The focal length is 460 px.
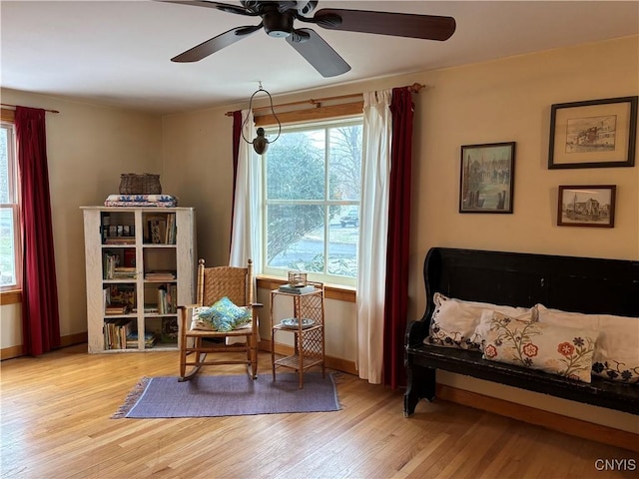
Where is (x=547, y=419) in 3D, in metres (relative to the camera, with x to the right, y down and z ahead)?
(1.43, 1.13, 2.91)

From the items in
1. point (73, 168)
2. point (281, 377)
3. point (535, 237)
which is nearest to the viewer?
point (535, 237)

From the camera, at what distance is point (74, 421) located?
2961mm

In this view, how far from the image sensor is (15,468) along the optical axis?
2434 mm

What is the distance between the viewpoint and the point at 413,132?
3393mm

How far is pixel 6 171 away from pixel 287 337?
2884mm

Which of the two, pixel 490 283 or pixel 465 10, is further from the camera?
pixel 490 283

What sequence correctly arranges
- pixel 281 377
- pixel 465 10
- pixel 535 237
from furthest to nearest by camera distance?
pixel 281 377 → pixel 535 237 → pixel 465 10

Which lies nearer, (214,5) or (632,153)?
(214,5)

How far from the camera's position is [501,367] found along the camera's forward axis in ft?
8.52

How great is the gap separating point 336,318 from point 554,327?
5.90 feet

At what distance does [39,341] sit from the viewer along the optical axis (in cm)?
418

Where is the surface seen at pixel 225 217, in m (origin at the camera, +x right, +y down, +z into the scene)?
(-0.97, -0.23, 4.77)

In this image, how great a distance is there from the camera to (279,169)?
4.37m

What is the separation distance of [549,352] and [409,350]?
0.82 metres

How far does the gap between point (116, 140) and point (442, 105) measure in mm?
3362

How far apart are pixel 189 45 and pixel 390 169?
1570 millimetres

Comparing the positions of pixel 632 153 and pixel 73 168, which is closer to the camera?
pixel 632 153

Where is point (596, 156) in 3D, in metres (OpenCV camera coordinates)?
(1.61, -0.48, 2.69)

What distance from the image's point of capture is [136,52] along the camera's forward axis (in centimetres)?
290

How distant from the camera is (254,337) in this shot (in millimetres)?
3615

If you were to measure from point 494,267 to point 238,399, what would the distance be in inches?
78.2

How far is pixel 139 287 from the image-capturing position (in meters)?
4.39
